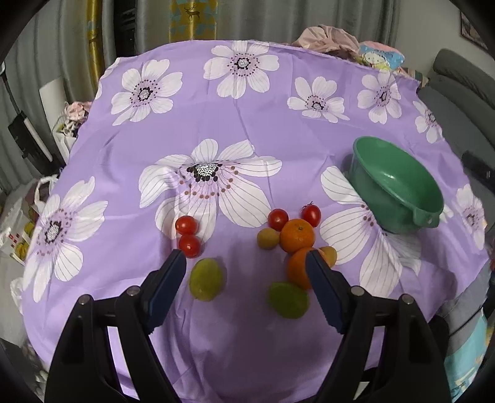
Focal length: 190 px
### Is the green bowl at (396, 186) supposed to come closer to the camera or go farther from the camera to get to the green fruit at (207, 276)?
Closer

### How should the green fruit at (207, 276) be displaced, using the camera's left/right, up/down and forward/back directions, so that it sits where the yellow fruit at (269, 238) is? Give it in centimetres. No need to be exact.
Right by 6 cm / up by 3 cm / forward by 5 cm

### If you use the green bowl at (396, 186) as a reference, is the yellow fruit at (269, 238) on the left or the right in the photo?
Left

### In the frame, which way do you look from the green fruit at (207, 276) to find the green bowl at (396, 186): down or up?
Up

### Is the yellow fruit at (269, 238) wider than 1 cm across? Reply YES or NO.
YES

